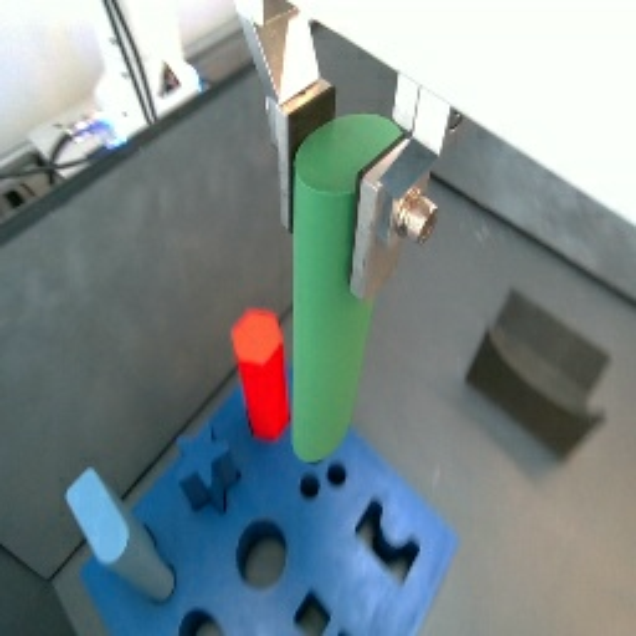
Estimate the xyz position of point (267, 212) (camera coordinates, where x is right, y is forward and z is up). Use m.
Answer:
(-0.055, 0.491, 0.102)

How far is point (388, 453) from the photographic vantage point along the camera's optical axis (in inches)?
16.62

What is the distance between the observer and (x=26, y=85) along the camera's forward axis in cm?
72.7

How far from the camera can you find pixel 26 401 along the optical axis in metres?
0.351

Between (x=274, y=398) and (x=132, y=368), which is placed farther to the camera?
(x=132, y=368)

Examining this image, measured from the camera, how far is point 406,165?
0.362 ft

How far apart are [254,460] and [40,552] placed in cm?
20.7

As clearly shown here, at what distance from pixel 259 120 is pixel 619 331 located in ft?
1.649

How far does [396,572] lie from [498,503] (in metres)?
0.125

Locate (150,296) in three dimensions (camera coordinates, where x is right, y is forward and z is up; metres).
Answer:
(-0.171, 0.413, 0.019)

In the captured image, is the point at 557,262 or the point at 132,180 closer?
the point at 132,180

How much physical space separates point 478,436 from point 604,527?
0.429 ft

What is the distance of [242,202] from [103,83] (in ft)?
1.187

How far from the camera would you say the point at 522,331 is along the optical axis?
18.84 inches

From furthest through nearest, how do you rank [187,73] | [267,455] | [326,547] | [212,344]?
1. [187,73]
2. [212,344]
3. [267,455]
4. [326,547]

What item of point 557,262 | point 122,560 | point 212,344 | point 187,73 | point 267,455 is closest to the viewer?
point 122,560

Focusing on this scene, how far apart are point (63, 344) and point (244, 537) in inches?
8.66

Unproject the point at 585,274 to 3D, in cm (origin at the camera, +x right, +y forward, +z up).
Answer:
(38.5, 54.0, 4.9)

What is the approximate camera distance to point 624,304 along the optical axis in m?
0.516

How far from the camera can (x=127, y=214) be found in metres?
0.402

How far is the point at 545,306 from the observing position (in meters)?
0.516

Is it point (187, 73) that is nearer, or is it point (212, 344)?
point (212, 344)

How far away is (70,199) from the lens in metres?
0.372
